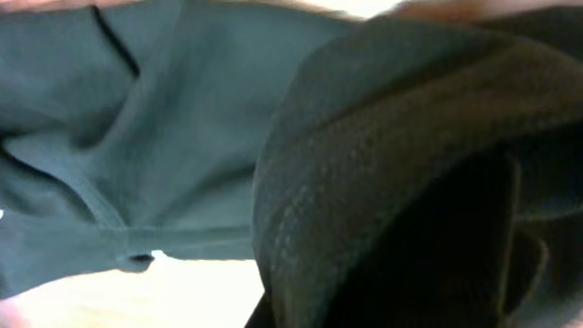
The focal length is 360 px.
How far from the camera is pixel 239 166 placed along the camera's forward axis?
0.175 metres

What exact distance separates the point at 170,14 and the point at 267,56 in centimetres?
4.8

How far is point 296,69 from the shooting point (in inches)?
5.77

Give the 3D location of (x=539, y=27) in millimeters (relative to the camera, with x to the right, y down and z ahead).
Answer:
(85, -47, 118)

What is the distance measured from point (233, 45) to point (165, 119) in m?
0.051

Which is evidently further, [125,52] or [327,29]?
[125,52]

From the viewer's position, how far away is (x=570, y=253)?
14.5cm

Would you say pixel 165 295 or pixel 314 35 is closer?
pixel 314 35

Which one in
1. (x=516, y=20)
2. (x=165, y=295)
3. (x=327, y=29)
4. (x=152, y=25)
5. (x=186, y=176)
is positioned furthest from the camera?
(x=165, y=295)

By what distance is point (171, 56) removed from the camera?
6.35 inches

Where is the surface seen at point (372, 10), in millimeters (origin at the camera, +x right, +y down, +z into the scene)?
(32, -60, 136)

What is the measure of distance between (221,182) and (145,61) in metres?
0.067

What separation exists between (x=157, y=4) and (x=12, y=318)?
1.561 feet

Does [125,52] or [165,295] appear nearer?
[125,52]

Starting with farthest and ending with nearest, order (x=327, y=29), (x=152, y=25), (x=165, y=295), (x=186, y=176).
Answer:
(x=165, y=295)
(x=186, y=176)
(x=152, y=25)
(x=327, y=29)

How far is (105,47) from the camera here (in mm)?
173

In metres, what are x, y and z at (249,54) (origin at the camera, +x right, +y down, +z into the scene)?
(-0.018, -0.047, 0.153)

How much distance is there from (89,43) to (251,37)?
0.084 metres

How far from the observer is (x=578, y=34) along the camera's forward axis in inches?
4.51

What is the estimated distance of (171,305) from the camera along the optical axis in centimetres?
29.5

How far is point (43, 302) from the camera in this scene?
0.387m

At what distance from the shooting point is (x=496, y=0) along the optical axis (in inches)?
4.72

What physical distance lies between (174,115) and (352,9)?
9.5cm
